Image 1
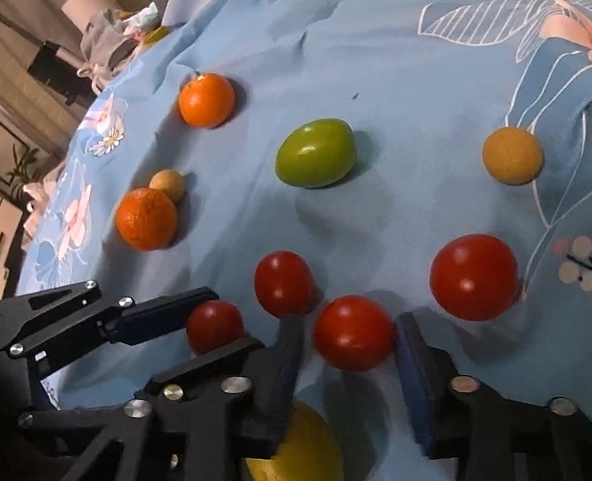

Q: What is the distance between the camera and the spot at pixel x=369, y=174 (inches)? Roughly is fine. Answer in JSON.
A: {"estimate_in": 6}
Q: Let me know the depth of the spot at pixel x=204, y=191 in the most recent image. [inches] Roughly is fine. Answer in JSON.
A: {"estimate_in": 9}
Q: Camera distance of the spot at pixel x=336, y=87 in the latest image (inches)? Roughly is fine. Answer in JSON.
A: {"estimate_in": 8}
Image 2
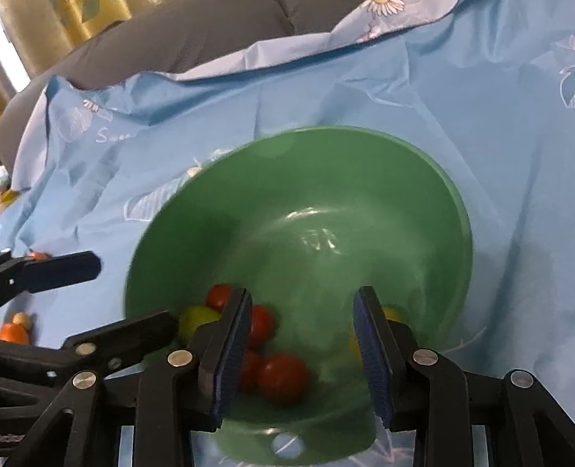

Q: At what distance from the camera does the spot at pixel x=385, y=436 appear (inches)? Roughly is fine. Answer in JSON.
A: {"estimate_in": 6}
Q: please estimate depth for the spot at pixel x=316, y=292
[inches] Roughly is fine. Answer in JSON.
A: {"estimate_in": 9}
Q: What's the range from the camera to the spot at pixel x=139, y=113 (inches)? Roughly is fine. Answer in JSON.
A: {"estimate_in": 21}
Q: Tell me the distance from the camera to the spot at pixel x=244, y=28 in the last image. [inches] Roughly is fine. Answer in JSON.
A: {"estimate_in": 19}
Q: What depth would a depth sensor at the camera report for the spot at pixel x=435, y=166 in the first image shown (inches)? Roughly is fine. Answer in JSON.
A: {"estimate_in": 6}
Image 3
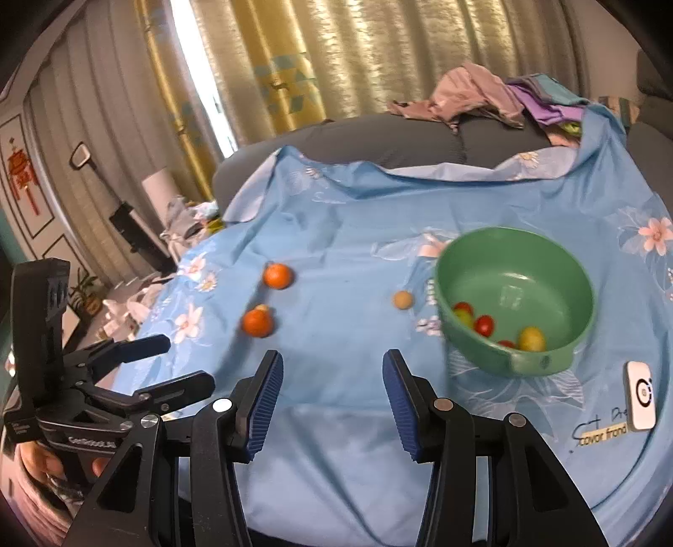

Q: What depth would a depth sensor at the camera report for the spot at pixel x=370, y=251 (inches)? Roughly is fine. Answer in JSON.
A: {"estimate_in": 17}
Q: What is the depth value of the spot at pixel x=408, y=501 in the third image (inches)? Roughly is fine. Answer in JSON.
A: {"estimate_in": 7}
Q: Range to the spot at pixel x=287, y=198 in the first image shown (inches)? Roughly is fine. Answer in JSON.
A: {"estimate_in": 7}
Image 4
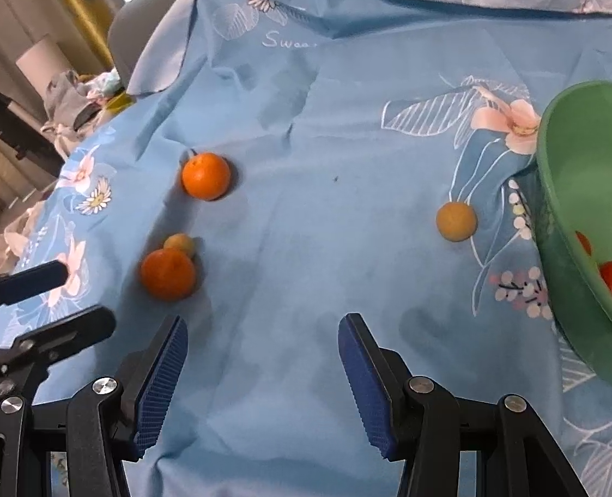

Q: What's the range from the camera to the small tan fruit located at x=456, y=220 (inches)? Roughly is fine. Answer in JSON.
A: {"estimate_in": 8}
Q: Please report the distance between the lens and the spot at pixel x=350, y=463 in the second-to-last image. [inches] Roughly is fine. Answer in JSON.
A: {"estimate_in": 8}
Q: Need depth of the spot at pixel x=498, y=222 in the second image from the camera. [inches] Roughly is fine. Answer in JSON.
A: {"estimate_in": 9}
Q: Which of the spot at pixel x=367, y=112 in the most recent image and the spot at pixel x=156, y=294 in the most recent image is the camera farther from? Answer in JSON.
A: {"estimate": "spot at pixel x=367, y=112 in the most recent image"}
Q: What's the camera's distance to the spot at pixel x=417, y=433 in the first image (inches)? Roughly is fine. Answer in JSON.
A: {"estimate_in": 3}
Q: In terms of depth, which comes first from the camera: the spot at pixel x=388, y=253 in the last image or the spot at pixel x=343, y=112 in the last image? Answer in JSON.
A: {"estimate": "spot at pixel x=388, y=253 in the last image"}
